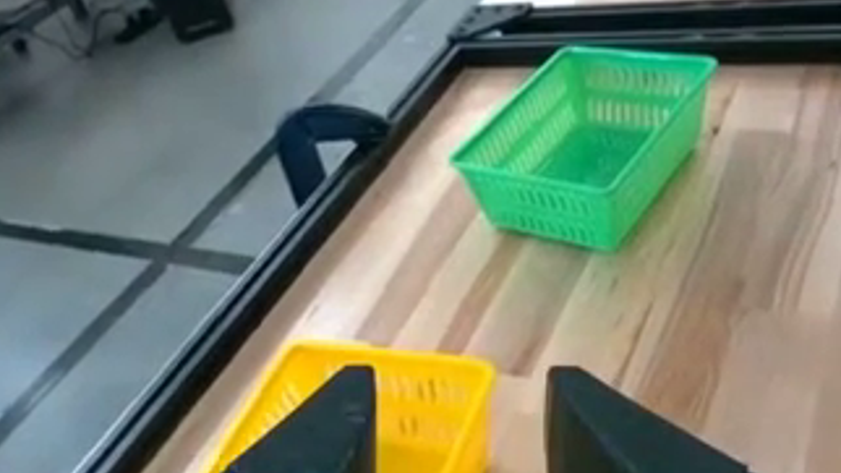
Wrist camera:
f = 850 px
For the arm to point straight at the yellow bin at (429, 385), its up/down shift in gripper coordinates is 13.4 cm down.
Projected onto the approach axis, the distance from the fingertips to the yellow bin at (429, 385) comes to 25.7 cm.
